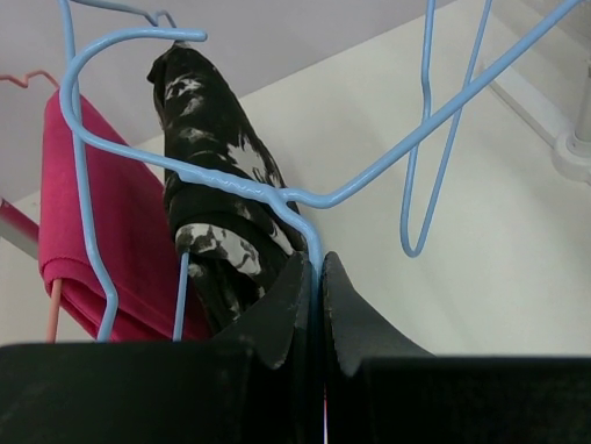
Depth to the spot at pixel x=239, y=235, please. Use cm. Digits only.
28.1
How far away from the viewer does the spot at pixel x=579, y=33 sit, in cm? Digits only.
58.0
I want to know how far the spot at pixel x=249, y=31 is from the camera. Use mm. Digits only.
649
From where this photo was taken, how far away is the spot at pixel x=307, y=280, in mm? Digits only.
116
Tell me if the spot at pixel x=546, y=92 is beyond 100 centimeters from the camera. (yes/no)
No.
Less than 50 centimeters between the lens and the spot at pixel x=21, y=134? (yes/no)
No.
